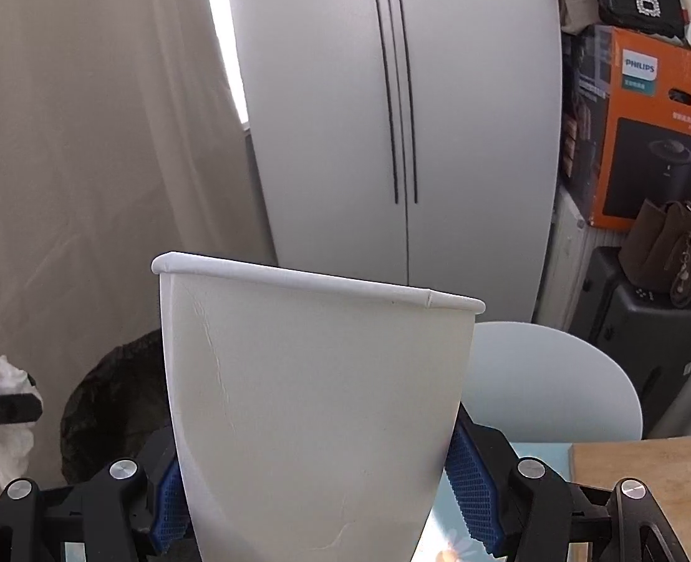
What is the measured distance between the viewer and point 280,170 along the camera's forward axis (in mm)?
1257

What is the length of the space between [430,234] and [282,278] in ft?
4.093

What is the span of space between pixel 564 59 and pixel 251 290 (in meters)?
1.272

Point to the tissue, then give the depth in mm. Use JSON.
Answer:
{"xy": [5, 433], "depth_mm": 152}

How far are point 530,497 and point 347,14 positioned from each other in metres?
1.174

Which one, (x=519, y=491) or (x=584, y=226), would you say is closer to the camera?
(x=519, y=491)

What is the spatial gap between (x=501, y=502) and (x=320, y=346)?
0.053m

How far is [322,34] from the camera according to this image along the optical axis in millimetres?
962

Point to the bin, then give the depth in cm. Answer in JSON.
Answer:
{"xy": [111, 413], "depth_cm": 31.9}

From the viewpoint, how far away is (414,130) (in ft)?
3.563

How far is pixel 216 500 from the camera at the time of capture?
74 millimetres

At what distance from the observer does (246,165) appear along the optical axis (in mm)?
1214

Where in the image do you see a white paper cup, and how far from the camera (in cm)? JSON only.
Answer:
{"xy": [311, 444], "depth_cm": 7.9}

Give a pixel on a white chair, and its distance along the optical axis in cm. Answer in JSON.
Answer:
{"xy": [554, 381], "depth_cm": 43.5}

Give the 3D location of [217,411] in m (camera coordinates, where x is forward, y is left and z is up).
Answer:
(0.074, 0.027, -0.027)

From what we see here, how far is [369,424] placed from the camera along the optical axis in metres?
0.082

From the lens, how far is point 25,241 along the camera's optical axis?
0.467 m

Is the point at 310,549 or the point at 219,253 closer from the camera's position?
the point at 310,549

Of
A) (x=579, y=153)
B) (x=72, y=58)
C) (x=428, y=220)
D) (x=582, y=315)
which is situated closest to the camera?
(x=72, y=58)

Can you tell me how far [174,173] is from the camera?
0.850m

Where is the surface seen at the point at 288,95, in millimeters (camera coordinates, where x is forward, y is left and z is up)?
(1097, 171, 585)
